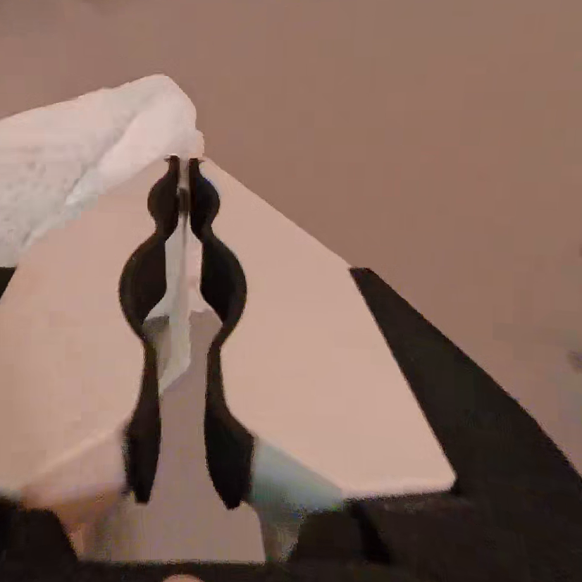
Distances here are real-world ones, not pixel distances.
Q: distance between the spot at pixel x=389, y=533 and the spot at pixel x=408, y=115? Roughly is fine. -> 28 centimetres
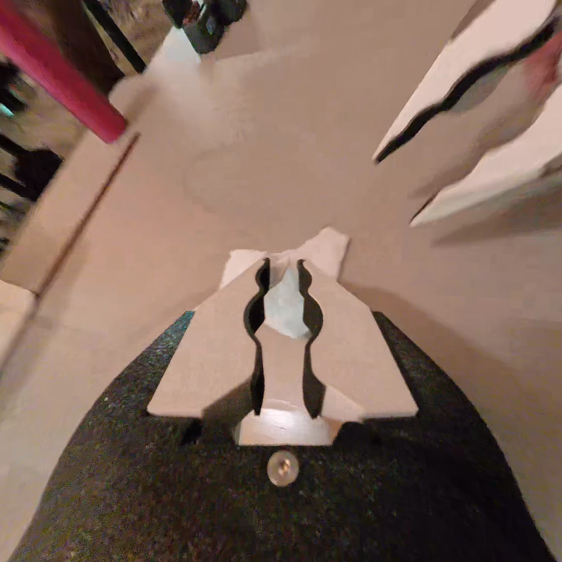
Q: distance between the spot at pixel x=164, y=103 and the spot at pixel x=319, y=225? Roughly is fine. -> 41 centimetres
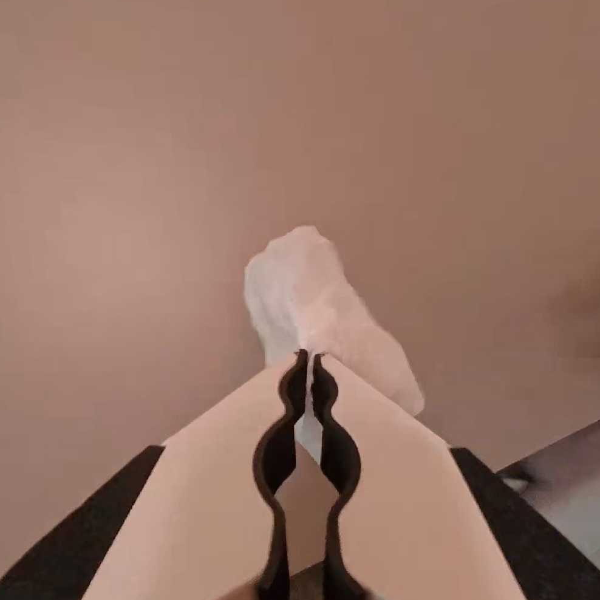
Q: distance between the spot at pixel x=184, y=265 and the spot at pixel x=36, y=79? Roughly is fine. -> 15 centimetres
